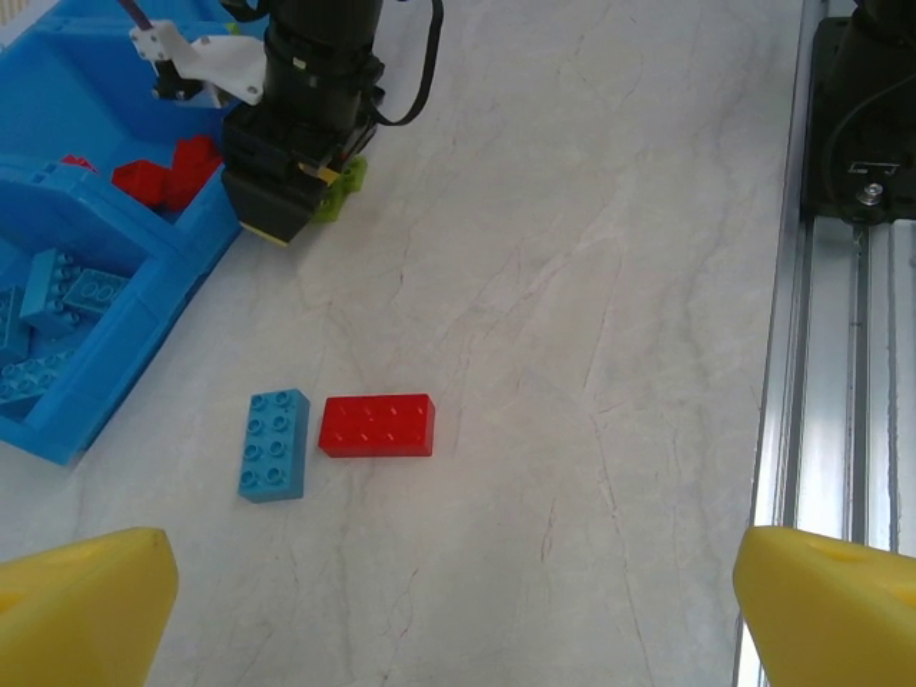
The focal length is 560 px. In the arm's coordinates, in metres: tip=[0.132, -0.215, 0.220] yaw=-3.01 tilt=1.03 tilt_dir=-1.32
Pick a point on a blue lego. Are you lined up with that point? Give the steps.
Blue lego: at (278, 415)
Where the gripper would land, going straight down: (540, 649)
Error right in the picture: about -0.142 m
Error up in the picture: about 0.125 m
Picture right, in the arm's axes = (cos(yaw), sin(yaw)) = (cos(-3.01), sin(-3.01)) = (-0.991, -0.131)
Picture up, in the arm's axes = (-sin(yaw), cos(yaw)) = (0.131, -0.991)
Move = error right * picture right + error up * picture up = -0.142 * (-0.991, -0.131) + 0.125 * (0.131, -0.991) = (0.157, -0.105) m
New position = tip + move = (0.132, -0.215) + (0.157, -0.105) = (0.289, -0.320) m
Distance to move = sqrt(0.157^2 + (-0.105)^2) = 0.189 m
Lined up (within 0.02 m)? 0.189 >= 0.02, so no
